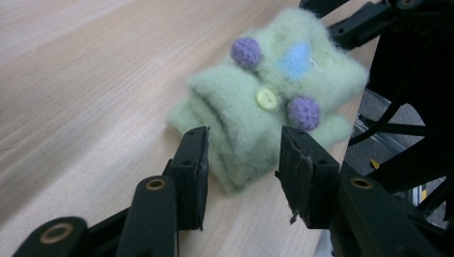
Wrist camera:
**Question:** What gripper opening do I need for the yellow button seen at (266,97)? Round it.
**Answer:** 0.01 m

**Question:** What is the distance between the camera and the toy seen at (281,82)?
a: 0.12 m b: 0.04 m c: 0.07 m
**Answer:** a: 0.12 m

